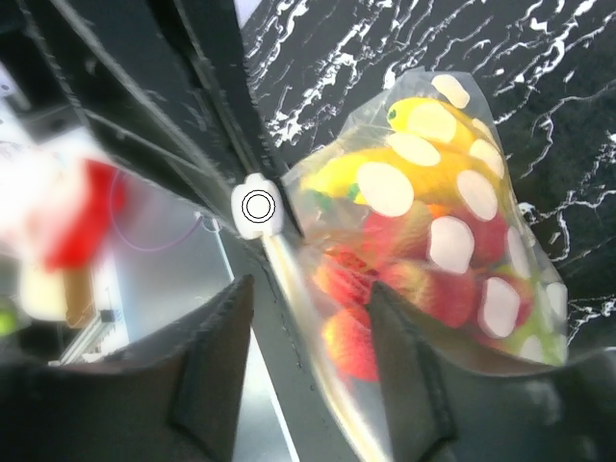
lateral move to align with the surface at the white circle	left 15mm
